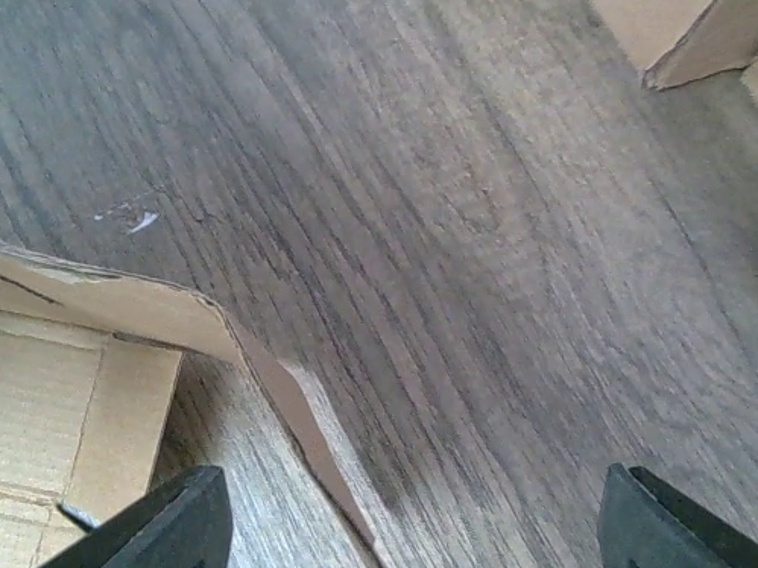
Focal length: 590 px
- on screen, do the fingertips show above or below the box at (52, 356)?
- below
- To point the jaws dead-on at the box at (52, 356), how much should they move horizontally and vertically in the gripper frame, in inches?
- 4.9 in to the left, then 1.4 in down
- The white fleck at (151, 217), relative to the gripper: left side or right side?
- left
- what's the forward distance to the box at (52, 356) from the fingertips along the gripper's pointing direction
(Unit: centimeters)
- 9.9 cm
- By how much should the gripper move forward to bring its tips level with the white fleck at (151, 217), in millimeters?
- 141 mm
